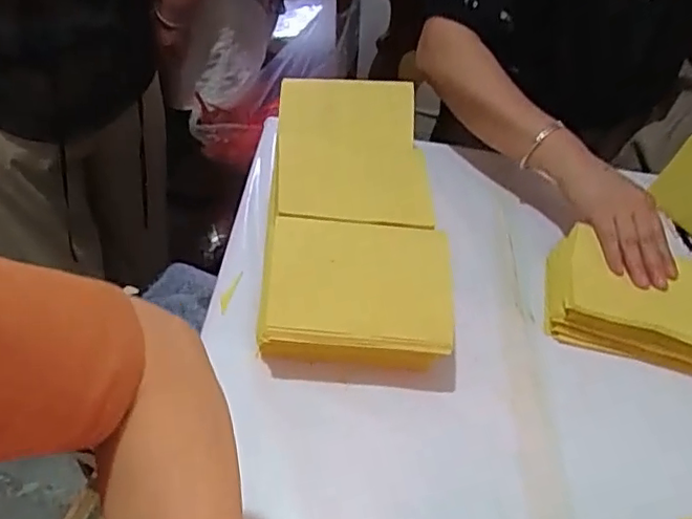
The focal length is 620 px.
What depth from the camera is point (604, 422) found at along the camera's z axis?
0.597 m

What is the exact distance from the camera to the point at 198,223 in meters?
1.769

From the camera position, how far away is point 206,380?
0.302 m

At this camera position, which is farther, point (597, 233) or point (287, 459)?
point (597, 233)

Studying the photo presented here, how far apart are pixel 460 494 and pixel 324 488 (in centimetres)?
11.3

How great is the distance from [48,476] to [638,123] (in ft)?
4.453

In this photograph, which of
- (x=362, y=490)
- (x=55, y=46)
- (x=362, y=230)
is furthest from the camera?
(x=55, y=46)

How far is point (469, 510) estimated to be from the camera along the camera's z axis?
51.7cm

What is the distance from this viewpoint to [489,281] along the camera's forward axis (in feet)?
2.255

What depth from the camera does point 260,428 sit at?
555 mm

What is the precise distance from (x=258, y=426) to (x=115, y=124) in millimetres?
647

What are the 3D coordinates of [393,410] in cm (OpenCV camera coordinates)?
(4.2, 13.7, 56.7)

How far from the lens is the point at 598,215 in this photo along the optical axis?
0.693 m

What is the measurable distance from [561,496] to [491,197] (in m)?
0.378

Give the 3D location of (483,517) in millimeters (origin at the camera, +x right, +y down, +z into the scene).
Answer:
(111, 210, 516)

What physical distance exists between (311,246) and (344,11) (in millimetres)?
846

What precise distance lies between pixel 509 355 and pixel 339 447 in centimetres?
19.6

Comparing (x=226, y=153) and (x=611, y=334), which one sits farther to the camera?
(x=226, y=153)

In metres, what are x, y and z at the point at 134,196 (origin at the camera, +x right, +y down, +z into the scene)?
(-0.422, -0.126, 1.193)

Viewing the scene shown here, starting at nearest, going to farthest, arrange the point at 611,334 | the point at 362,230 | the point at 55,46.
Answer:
the point at 362,230 < the point at 611,334 < the point at 55,46

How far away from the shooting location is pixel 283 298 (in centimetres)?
53.8

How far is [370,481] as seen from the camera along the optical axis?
0.527 meters

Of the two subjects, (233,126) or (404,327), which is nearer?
(404,327)
